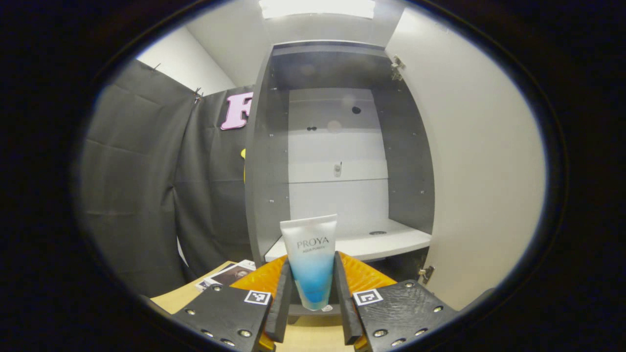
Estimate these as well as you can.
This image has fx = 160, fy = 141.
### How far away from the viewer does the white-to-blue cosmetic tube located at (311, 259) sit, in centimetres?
11.6 centimetres from the camera.

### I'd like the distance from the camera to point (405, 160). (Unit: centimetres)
Depth: 40.9 centimetres.

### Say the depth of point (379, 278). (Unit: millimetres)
78 millimetres.

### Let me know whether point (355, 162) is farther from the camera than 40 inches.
no

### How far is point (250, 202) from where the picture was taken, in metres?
That's 0.267 metres.

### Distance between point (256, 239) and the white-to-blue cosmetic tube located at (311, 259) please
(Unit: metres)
Around 0.188 metres.

